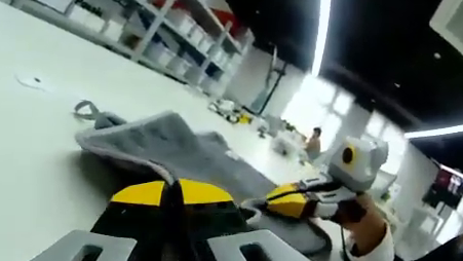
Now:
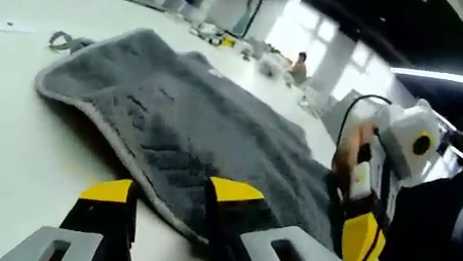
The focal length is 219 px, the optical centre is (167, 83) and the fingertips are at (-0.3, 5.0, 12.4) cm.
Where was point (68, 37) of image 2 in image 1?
[94, 108]
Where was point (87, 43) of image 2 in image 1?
[117, 121]
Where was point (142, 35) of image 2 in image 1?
[169, 119]
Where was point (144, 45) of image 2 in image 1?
[171, 130]
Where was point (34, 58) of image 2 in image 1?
[58, 123]
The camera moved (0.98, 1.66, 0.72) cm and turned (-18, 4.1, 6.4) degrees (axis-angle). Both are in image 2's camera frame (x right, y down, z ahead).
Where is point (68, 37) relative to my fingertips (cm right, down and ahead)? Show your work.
In image 1: (94, 108)
Lens distortion: too large to triangulate
Estimated depth ≈ 23.9 cm
Right of the camera ≈ -11.9 cm
Down from the camera ≈ -5.5 cm
From the fingertips = (right, down, depth) − fingertips = (-11.9, -5.5, 23.9) − (-0.3, 5.0, 12.4) = (-11.6, -10.5, 11.5) cm
Would the fingertips close on that exact spot? no
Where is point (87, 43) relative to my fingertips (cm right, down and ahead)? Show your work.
In image 1: (117, 121)
Lens distortion: too large to triangulate
Estimated depth ≈ 23.3 cm
Right of the camera ≈ -9.0 cm
Down from the camera ≈ -4.5 cm
From the fingertips = (right, down, depth) − fingertips = (-9.0, -4.5, 23.3) − (-0.3, 5.0, 12.4) = (-8.7, -9.5, 10.9) cm
Would the fingertips close on that exact spot? no
